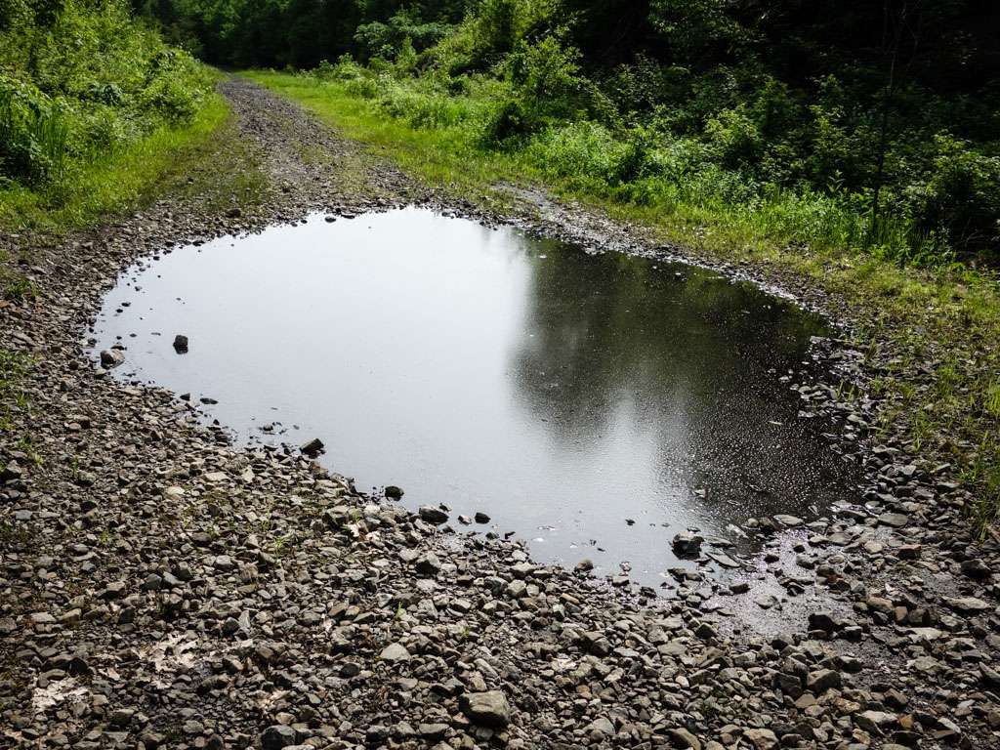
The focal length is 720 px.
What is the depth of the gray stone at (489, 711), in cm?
392.4
